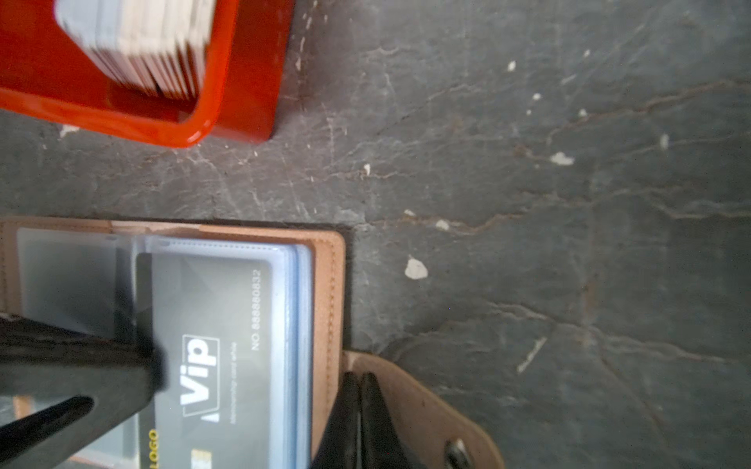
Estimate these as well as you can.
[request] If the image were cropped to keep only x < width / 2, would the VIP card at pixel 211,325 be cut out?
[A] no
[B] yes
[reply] [A] no
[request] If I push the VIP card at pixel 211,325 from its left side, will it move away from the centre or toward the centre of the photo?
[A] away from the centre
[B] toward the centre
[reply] [B] toward the centre
